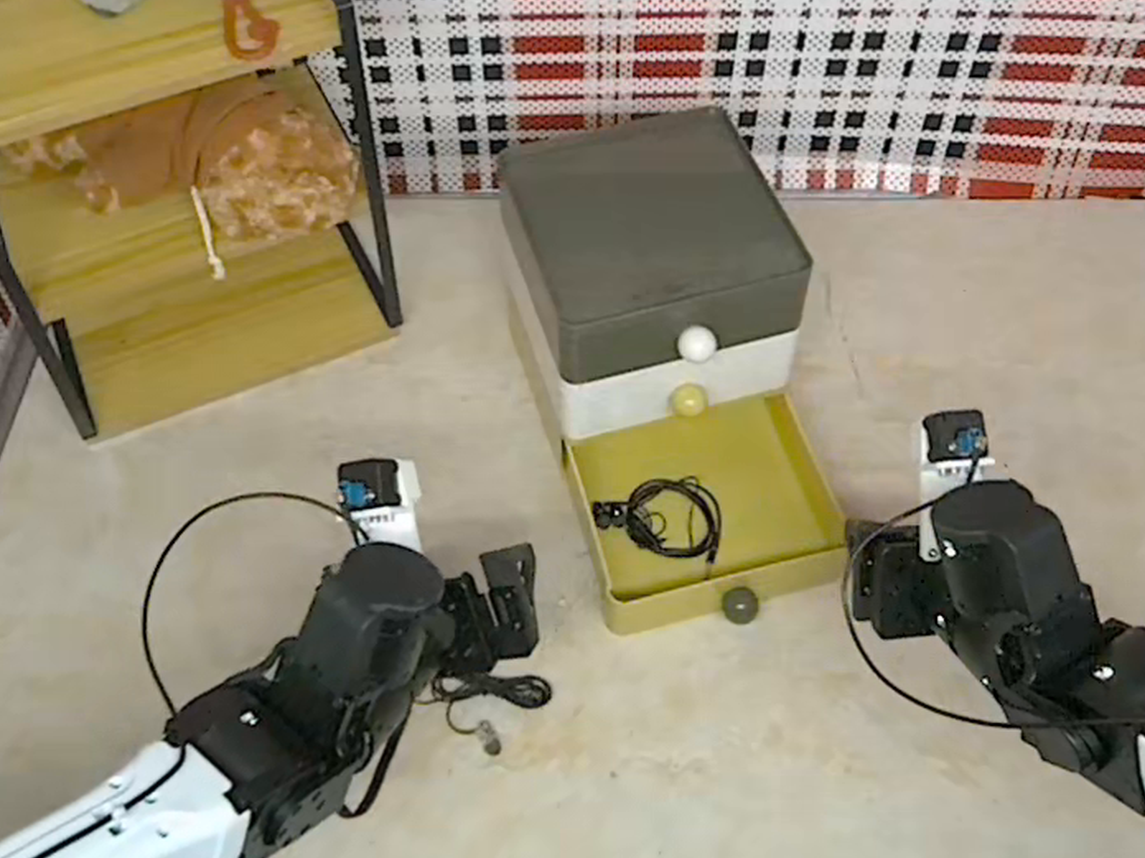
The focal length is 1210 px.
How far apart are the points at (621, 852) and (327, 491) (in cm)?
34.3
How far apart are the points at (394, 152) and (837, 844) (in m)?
0.782
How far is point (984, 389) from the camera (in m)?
1.090
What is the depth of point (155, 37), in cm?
87.4
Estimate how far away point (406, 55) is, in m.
1.155
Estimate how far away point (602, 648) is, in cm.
93.5
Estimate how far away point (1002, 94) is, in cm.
120.2
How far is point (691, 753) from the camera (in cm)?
88.7
